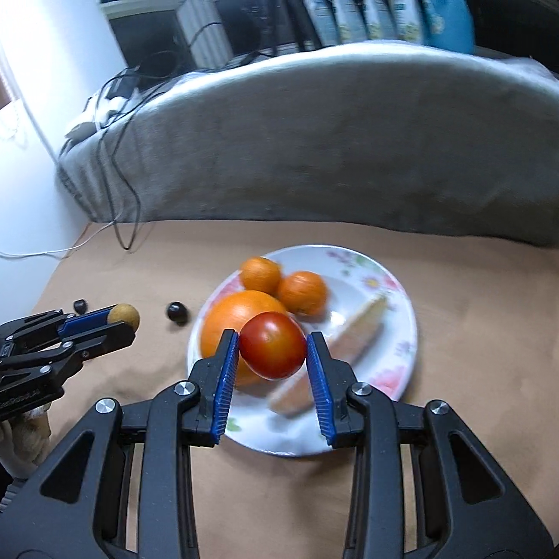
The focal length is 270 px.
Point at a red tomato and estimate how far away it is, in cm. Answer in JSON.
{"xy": [270, 340], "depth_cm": 11.3}
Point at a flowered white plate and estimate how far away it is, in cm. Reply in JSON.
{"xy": [354, 278], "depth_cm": 21.7}
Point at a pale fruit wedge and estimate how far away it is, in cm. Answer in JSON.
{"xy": [292, 398], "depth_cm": 15.4}
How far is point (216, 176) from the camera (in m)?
0.307
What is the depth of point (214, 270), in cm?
30.5
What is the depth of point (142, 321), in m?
0.284
